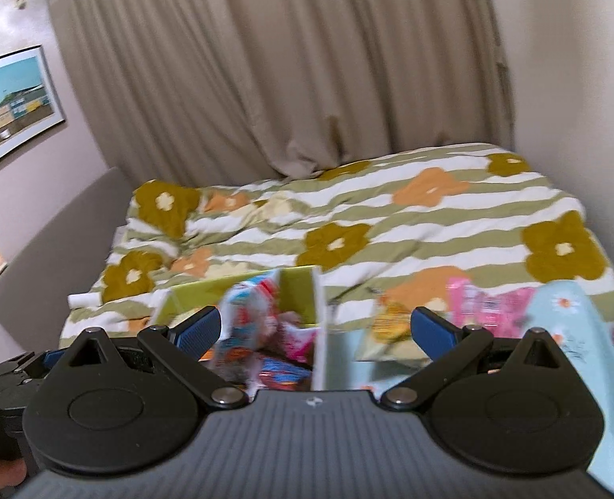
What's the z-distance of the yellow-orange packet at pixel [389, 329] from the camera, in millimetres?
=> Roughly 332 millimetres
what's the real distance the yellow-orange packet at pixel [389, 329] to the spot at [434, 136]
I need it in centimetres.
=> Roughly 123.1 centimetres
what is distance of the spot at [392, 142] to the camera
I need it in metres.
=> Roughly 1.350 metres
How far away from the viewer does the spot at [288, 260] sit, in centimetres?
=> Roughly 91.3 centimetres
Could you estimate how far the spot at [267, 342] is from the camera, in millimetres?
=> Roughly 358 millimetres
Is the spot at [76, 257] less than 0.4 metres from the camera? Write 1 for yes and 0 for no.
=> 0
